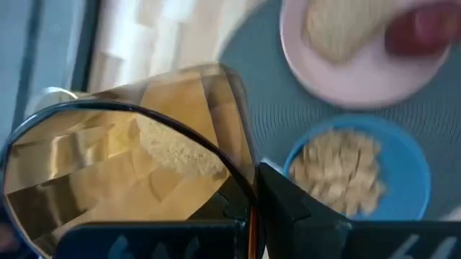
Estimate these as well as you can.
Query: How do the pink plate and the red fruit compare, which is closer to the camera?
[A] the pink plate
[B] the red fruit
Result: [B]
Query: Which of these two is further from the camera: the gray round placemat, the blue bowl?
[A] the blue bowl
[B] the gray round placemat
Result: [B]
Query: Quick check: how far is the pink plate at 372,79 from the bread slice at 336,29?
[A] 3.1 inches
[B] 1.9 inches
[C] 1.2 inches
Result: [A]
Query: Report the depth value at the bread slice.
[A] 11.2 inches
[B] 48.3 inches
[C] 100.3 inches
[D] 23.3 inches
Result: [A]
